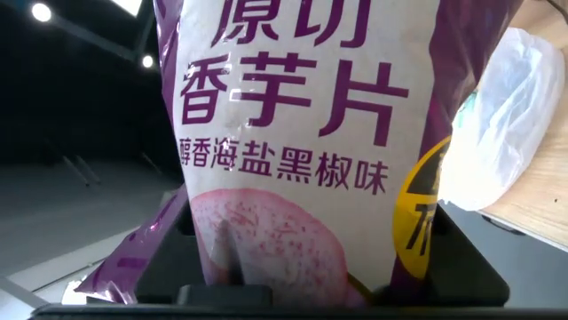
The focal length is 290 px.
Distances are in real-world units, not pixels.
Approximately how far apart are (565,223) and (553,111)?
0.476 feet

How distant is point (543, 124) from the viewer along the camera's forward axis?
37.0cm

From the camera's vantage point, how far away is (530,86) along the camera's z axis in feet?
1.24

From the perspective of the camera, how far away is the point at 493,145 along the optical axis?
0.39 meters

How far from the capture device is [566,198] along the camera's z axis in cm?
32.7

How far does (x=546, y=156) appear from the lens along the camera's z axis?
1.254 feet

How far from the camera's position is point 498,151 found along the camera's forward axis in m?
0.39

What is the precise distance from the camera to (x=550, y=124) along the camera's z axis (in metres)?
0.38

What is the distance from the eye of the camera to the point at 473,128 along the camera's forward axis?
433 millimetres

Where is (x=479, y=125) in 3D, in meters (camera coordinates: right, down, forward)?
(0.285, -0.048, 0.417)

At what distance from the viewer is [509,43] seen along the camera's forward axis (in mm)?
427

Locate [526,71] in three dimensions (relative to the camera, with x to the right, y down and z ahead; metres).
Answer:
(0.331, -0.118, 0.390)

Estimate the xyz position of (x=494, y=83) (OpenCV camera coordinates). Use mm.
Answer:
(308, -109, 417)
